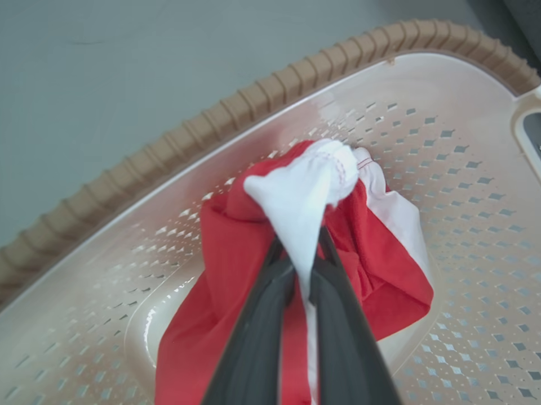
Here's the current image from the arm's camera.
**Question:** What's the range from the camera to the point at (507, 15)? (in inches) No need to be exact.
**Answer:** Around 10 inches.

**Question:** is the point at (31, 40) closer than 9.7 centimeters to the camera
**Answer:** no

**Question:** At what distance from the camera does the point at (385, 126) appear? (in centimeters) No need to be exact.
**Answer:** About 16 centimeters from the camera.

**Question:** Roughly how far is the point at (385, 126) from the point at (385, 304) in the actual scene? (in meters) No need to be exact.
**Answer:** Looks like 0.14 meters.

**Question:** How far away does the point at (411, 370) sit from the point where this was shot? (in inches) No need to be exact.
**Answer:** Close to 9 inches.

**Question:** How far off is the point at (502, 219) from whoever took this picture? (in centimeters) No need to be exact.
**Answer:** I'd say 16 centimeters.

